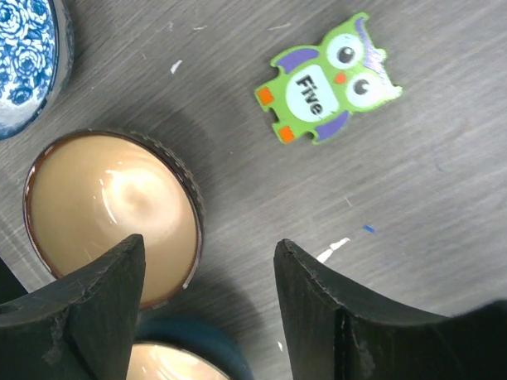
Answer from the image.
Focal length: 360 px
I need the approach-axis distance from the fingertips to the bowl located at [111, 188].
The bowl located at [111, 188]: 8.2 centimetres.
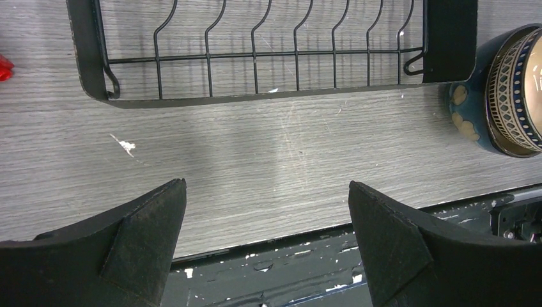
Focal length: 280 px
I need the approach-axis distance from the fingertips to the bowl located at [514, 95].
The bowl located at [514, 95]: 9.5 centimetres.
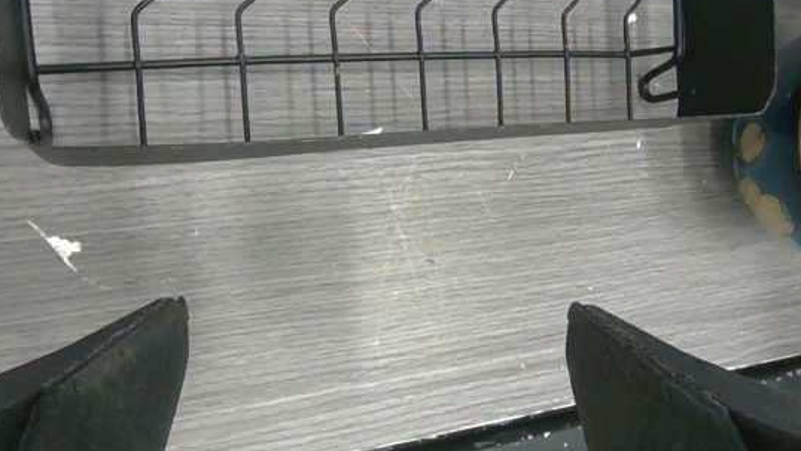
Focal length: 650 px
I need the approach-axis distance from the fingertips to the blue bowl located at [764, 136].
The blue bowl located at [764, 136]: 14.9 centimetres.
